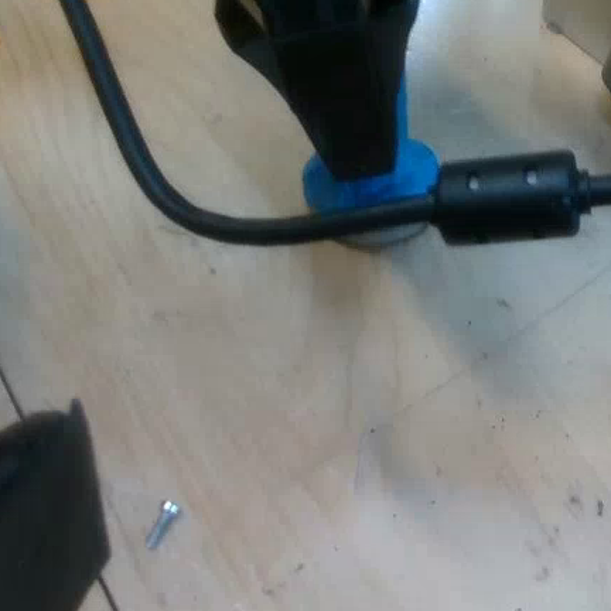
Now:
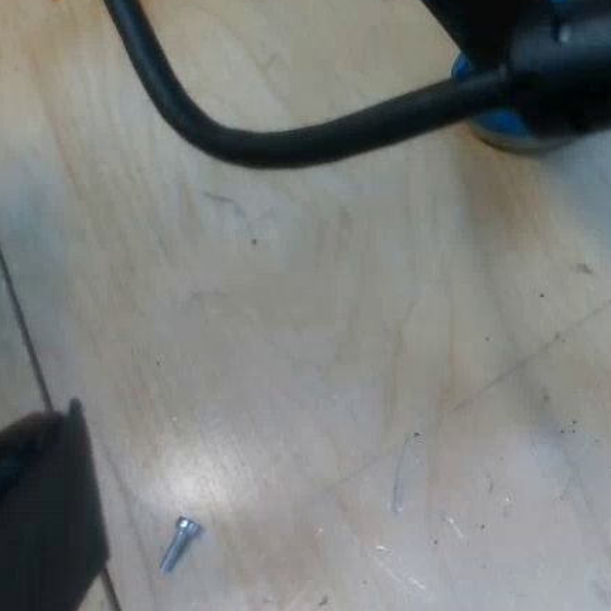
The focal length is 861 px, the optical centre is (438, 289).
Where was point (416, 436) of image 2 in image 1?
[371, 432]
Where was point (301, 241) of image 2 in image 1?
[257, 271]
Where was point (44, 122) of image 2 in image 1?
out of view
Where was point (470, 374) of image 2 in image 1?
[414, 383]
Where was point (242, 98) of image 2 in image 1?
[191, 148]
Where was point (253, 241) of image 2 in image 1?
[211, 270]
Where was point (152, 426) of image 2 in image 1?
[123, 425]
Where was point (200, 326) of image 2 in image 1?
[165, 339]
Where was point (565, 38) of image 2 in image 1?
moved
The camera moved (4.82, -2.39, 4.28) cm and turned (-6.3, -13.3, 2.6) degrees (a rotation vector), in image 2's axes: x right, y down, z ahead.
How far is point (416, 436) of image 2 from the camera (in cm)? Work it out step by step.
Match in image 1: (371, 432)
Lens distortion: small
Corrected for the turn = (371, 432) rotated by (6.3, 13.3, -2.6) degrees = (576, 335)
Parallax in x = 576 - 416 = 160 px
Pixels from centre = 576 - 438 = 138 px
Depth = (focal length × move right - pixels from centre × move ahead) / parallax = (861 × 4.82 - 138 × 4.28) / 160 = (4150.02 - 590.64) / 160 = 3559.38 / 160 = 22.2 cm
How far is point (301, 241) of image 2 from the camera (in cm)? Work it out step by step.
Match in image 1: (257, 271)
Lens distortion: small
Corrected for the turn = (257, 271) rotated by (6.3, 13.3, -2.6) degrees = (456, 180)
Parallax in x = 456 - 301 = 155 px
Pixels from centre = 456 - 438 = 18 px
Depth = (focal length × move right - pixels from centre × move ahead) / parallax = (861 × 4.82 - 18 × 4.28) / 155 = (4150.02 - 77.04) / 155 = 4072.98 / 155 = 26.3 cm
